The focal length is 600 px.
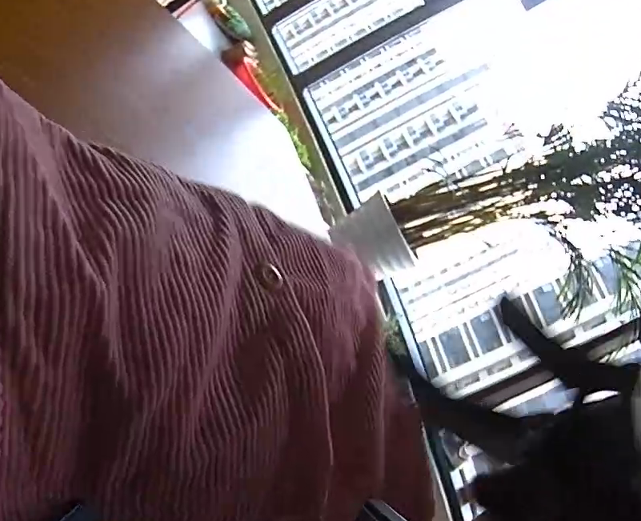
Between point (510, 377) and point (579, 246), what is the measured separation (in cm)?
56.4

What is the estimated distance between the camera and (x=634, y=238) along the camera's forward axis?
2.03 metres

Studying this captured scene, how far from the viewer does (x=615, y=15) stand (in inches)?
91.57

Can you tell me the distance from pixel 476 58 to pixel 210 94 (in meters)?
2.61

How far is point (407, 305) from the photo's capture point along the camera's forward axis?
2.44 metres

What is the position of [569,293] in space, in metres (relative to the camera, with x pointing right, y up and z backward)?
(0.940, -0.090, -2.125)

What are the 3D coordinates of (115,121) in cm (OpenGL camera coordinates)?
(-10.7, 7.9, -30.7)

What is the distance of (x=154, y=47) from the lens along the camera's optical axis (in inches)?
16.87

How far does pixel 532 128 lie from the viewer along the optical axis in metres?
2.48

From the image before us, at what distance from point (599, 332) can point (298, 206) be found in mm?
1845

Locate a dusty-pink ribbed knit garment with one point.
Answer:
(100,318)

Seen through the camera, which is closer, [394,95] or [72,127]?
[72,127]

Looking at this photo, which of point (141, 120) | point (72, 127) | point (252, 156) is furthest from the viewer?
point (252, 156)

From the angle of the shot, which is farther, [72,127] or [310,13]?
[310,13]

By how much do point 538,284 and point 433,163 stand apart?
814 millimetres

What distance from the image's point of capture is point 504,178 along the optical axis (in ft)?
7.08

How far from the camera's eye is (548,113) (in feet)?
7.90

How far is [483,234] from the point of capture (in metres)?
2.28
